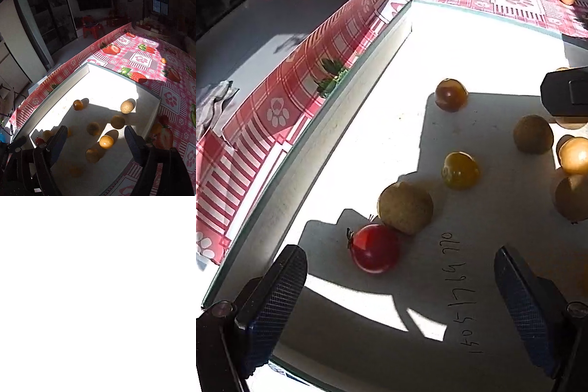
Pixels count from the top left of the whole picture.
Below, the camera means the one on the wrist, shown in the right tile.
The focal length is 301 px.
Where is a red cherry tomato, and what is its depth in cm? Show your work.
Location: (373, 247)
Endpoints: (353, 260), (399, 236)
Apparent size = √((399 - 353)² + (260 - 236)²) = 52 px
Actual size ≈ 2.3 cm
Depth = focal length × actual size / apparent size = 301 × 2.3 / 52 = 13.3 cm
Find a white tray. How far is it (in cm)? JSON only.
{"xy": [348, 109], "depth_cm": 19.4}
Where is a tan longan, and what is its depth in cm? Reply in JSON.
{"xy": [405, 208], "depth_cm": 13.8}
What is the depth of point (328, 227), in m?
0.155
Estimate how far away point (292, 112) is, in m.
0.183
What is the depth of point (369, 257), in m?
0.125
